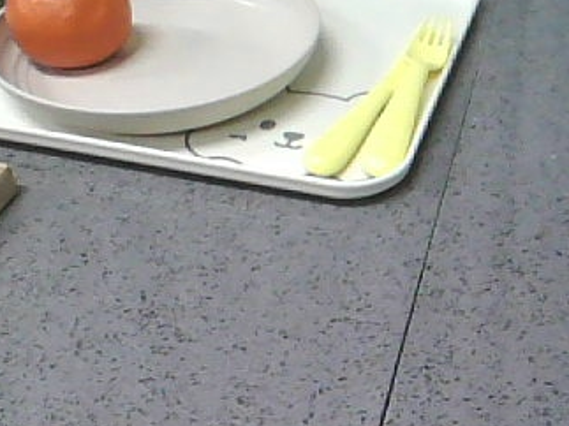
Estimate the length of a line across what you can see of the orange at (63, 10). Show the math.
Physical size ≈ 7.1 cm
Edge pixels: (6, 10), (131, 10)
Size in pixels = 131 − 6 = 125 px
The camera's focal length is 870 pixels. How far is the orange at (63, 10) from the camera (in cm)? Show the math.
Depth = focal length × physical size ÷ size in pixels = 870 × 7.1 ÷ 125 = 49.4 cm
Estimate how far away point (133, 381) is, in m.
0.361
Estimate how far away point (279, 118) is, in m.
0.496
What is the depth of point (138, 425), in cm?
34.4
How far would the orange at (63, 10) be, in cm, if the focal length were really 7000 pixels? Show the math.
Depth = focal length × physical size ÷ size in pixels = 7000 × 7.1 ÷ 125 = 397.6 cm
